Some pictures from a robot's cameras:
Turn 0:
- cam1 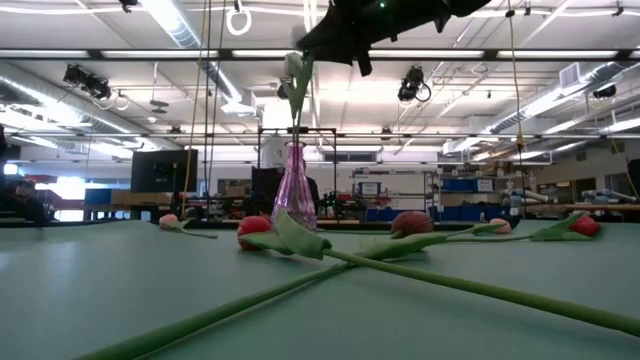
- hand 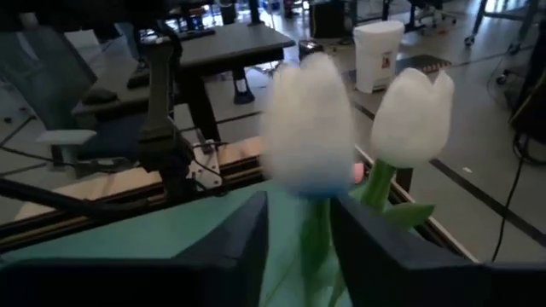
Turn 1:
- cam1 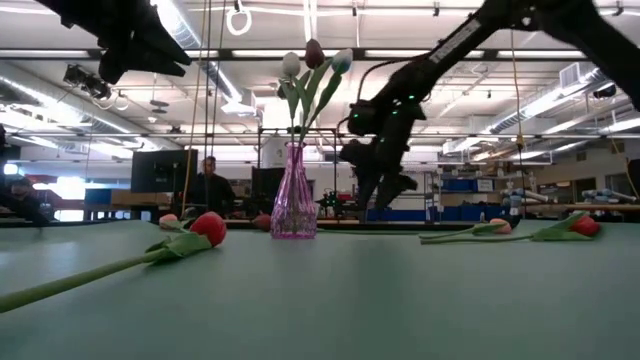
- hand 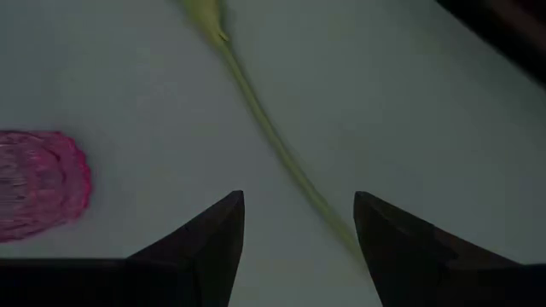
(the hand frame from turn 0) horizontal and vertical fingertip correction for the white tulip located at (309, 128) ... 1 mm right / 31 mm up
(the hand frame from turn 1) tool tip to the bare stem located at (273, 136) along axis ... 51 mm
